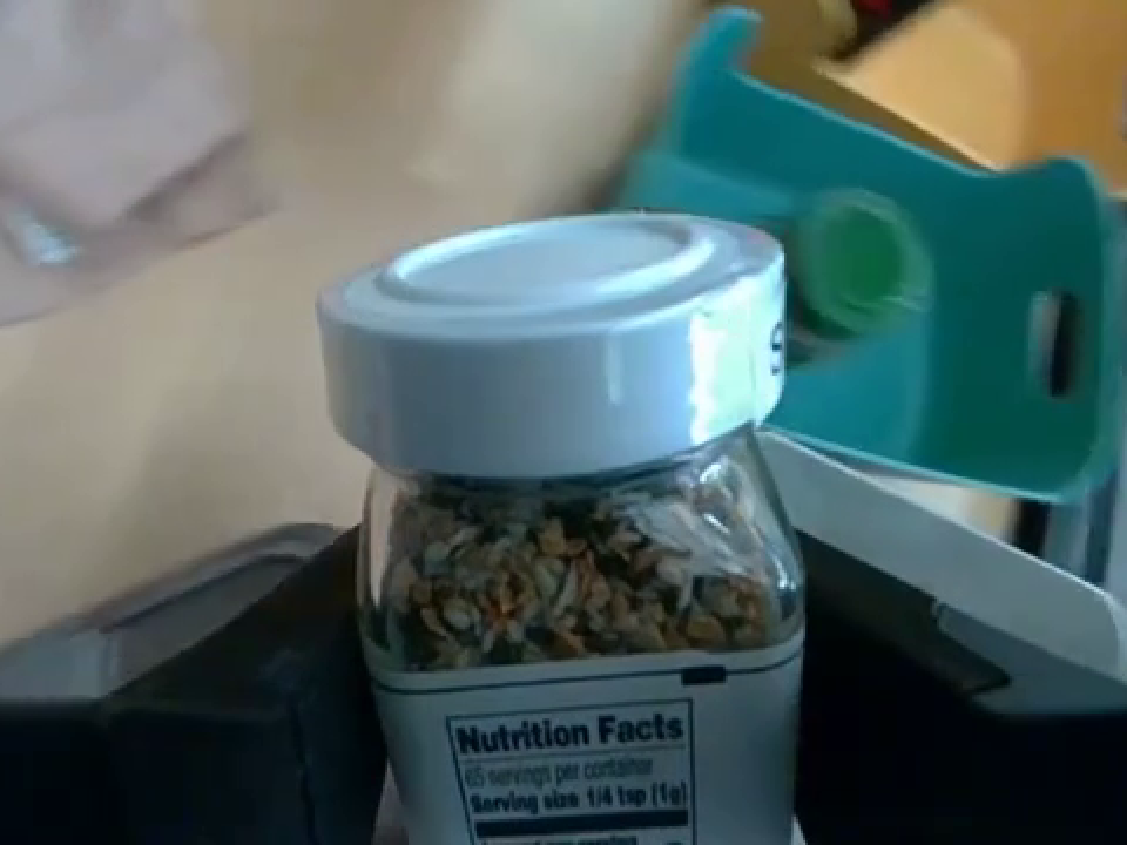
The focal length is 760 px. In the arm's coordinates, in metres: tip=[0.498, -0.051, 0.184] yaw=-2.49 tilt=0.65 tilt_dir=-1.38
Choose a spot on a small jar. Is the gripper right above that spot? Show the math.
Small jar: at (555, 348)
Spot straight below the gripper: (554, 547)
Gap right in the image ~ -0.022 m
Gap up in the image ~ 0.013 m
Image right, in the arm's axes = (cos(yaw), sin(yaw)) = (cos(-2.49), sin(-2.49)) = (-0.795, -0.606)
Image up, in the arm's axes = (-sin(yaw), cos(yaw)) = (0.606, -0.795)
Move = gap right * image right + gap up * image up = -0.022 * (-0.795, -0.606) + 0.013 * (0.606, -0.795) = (0.025, 0.003) m
New position = tip + move = (0.498, -0.051) + (0.025, 0.003) = (0.523, -0.048) m
Distance to move = sqrt(0.025**2 + 0.003**2) = 0.025 m
Lined up (within 0.02 m)? 0.025 >= 0.02, so no
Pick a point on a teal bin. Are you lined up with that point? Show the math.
Teal bin: at (935, 400)
Spot straight below the gripper: (554, 547)
Gap right in the image ~ 0.270 m
Gap up in the image ~ 0.078 m
Image right, in the arm's axes = (cos(yaw), sin(yaw)) = (cos(-2.49), sin(-2.49)) = (-0.795, -0.606)
Image up, in the arm's axes = (-sin(yaw), cos(yaw)) = (0.606, -0.795)
Move = gap right * image right + gap up * image up = 0.270 * (-0.795, -0.606) + 0.078 * (0.606, -0.795) = (-0.167, -0.226) m
New position = tip + move = (0.498, -0.051) + (-0.167, -0.226) = (0.331, -0.277) m
Distance to move = sqrt((-0.167)**2 + (-0.226)**2) = 0.281 m
Lined up (within 0.02 m)? 0.281 >= 0.02, so no
